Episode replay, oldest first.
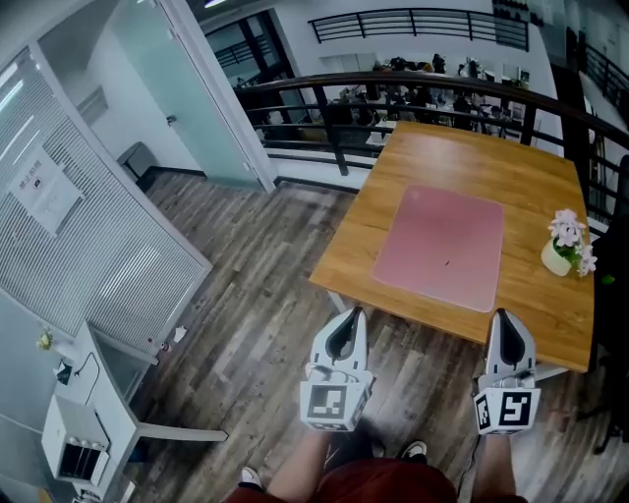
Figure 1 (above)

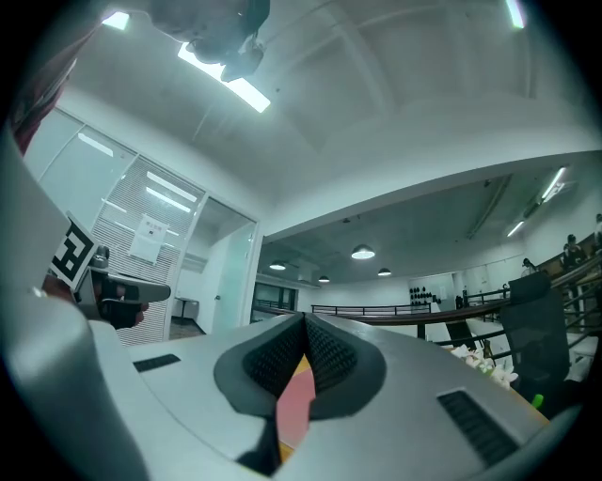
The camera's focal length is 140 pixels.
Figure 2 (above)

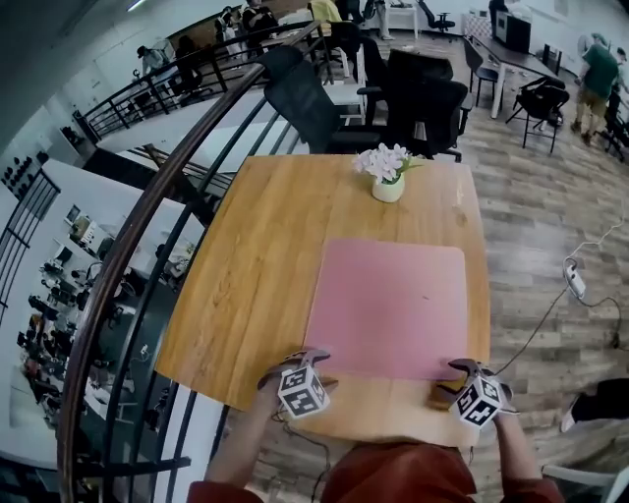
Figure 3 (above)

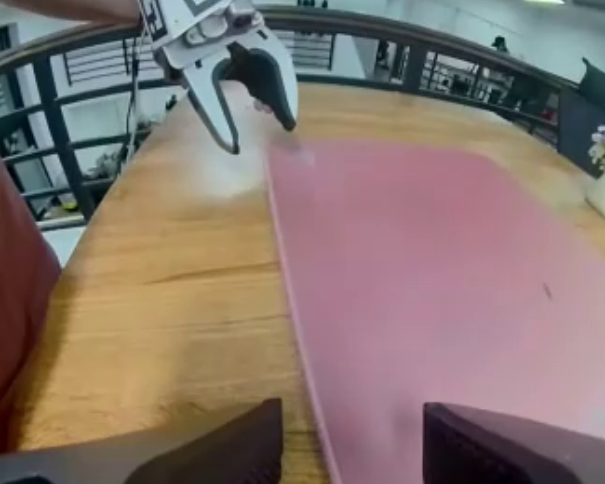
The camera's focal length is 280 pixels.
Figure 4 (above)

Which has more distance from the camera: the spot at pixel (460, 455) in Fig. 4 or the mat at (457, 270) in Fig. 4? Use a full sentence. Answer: Given the mat at (457, 270) in Fig. 4 and the spot at pixel (460, 455) in Fig. 4, the farther one from the lens is the mat at (457, 270) in Fig. 4.
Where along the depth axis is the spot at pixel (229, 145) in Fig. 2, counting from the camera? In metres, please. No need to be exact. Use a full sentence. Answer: The estimated depth of the spot at pixel (229, 145) in Fig. 2 from the camera is 2.1 meters.
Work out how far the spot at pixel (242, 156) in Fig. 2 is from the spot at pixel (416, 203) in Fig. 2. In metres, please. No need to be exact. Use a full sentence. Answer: From the spot at pixel (242, 156) in Fig. 2 to the spot at pixel (416, 203) in Fig. 2 it is 3.9 meters.
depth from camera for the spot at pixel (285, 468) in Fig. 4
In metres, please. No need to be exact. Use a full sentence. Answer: In camera coordinates, the spot at pixel (285, 468) in Fig. 4 has a depth of 0.1 meters.
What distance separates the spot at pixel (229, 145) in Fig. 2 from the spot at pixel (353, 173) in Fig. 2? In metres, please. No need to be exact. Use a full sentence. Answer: The 3D distance between the spot at pixel (229, 145) in Fig. 2 and the spot at pixel (353, 173) in Fig. 2 comes to 2.2 meters.
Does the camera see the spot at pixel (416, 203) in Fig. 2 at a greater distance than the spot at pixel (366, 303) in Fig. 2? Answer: no
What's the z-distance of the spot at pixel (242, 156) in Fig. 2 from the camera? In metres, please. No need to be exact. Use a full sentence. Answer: Measured from the camera, the spot at pixel (242, 156) in Fig. 2 is 2.3 meters away.
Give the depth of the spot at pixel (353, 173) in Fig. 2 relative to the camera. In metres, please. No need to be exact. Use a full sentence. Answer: The range from the camera to the spot at pixel (353, 173) in Fig. 2 is 1.8 meters.
